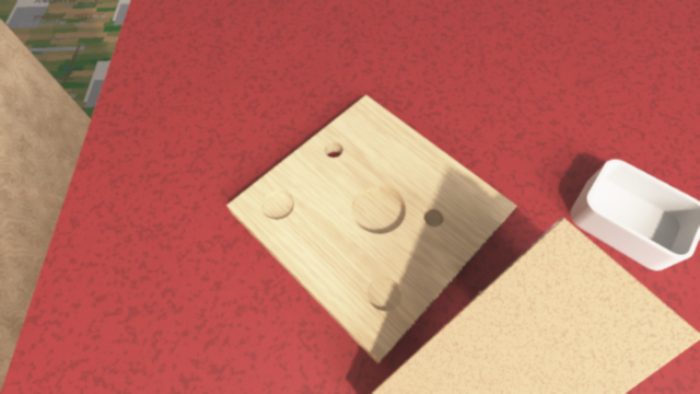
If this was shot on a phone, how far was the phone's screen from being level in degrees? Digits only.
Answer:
28
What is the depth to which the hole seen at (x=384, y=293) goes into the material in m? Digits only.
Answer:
0.005
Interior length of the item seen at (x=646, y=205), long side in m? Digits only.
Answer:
0.067
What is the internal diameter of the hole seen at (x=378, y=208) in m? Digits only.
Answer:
0.040
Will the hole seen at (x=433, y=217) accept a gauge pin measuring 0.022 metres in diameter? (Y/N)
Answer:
N
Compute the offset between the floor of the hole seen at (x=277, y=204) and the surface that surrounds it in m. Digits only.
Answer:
0.005
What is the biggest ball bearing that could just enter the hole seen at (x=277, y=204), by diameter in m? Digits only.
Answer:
0.024
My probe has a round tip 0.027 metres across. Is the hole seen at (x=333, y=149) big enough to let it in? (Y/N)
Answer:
N
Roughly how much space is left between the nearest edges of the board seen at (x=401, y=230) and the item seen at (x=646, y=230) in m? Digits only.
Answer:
0.045
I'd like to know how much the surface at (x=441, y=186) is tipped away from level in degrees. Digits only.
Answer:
0
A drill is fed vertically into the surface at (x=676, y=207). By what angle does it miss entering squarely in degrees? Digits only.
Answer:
90
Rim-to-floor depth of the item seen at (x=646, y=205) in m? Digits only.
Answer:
0.022
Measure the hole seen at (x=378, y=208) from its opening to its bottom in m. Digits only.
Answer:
0.009
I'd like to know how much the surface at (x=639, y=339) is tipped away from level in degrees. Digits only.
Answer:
35
